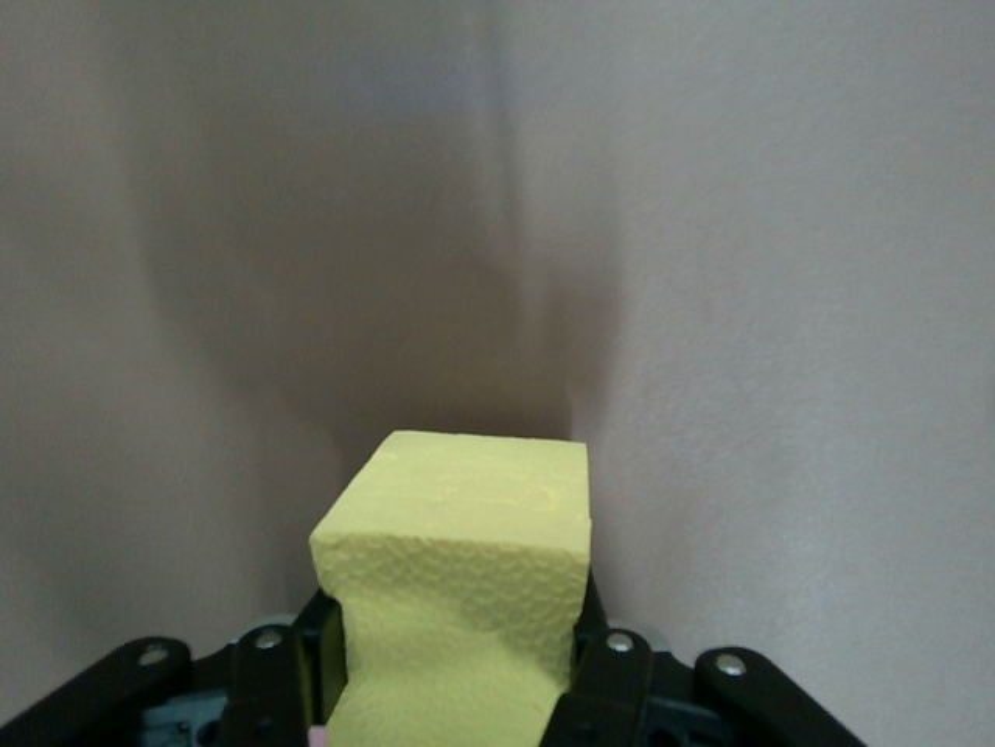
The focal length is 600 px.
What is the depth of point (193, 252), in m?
0.19
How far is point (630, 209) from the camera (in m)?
0.17
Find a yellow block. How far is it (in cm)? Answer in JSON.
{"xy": [451, 553], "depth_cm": 11.9}
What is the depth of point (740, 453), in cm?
18.6
